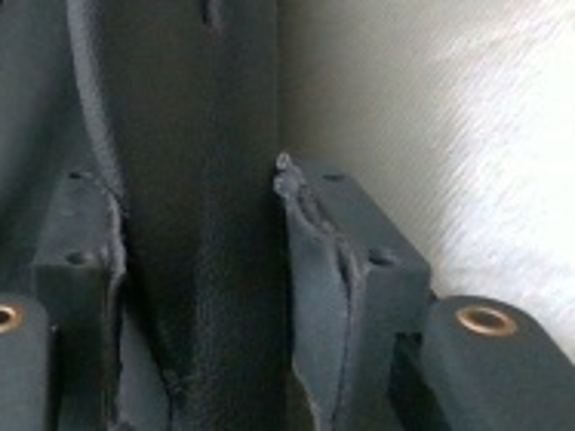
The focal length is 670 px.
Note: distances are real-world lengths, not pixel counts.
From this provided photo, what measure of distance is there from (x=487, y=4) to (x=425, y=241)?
48 mm

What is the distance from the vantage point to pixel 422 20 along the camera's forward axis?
0.143m

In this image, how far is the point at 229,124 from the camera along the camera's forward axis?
0.327ft

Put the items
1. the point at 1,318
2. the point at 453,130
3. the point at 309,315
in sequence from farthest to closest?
the point at 453,130 → the point at 309,315 → the point at 1,318

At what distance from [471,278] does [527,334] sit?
0.160 ft

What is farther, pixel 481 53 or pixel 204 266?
pixel 481 53

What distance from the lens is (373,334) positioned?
78 millimetres

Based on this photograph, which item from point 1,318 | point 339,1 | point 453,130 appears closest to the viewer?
point 1,318

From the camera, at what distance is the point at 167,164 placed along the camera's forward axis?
0.306 feet

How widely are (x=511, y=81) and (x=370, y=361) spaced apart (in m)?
0.070

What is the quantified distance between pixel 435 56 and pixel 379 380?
7.9 cm

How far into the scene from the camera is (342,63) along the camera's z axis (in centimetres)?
15.5

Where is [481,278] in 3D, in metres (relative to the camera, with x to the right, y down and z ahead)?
(0.031, 0.010, 0.121)

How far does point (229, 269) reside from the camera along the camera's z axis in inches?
3.66

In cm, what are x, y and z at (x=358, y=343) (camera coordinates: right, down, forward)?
(0.7, 1.4, 7.8)

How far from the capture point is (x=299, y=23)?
0.550 ft

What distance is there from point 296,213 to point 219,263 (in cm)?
1.3

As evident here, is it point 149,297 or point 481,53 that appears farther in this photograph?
point 481,53

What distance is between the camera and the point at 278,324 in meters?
0.094

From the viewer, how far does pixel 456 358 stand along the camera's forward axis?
69 millimetres

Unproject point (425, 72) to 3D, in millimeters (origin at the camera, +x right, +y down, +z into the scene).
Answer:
(26, -29, 139)

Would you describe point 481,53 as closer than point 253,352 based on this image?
No
